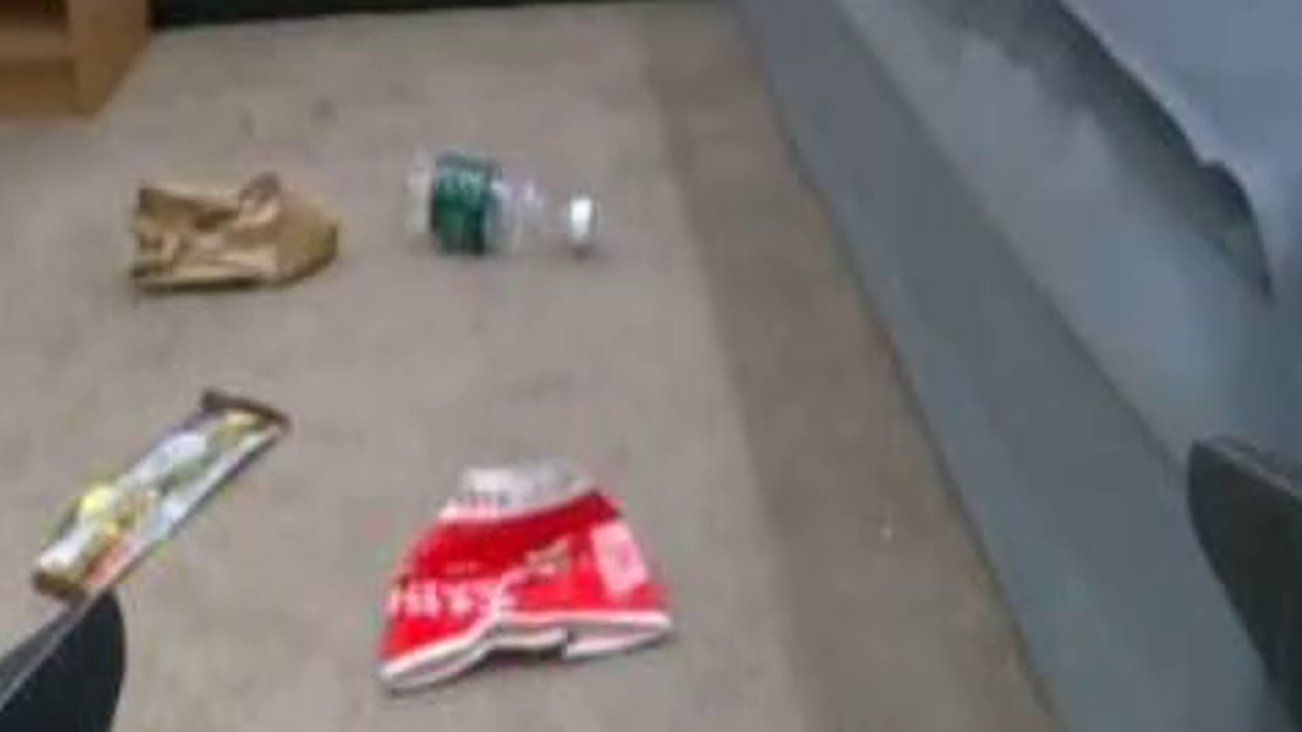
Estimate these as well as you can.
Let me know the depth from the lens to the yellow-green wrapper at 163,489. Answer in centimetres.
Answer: 90.0 centimetres
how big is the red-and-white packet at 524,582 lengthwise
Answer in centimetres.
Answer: 14.8 centimetres
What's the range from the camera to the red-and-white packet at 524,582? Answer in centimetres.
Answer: 77.5 centimetres
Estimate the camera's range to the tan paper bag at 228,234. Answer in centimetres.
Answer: 116.3 centimetres
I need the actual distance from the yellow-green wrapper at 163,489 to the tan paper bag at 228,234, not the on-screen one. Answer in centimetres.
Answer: 29.9 centimetres
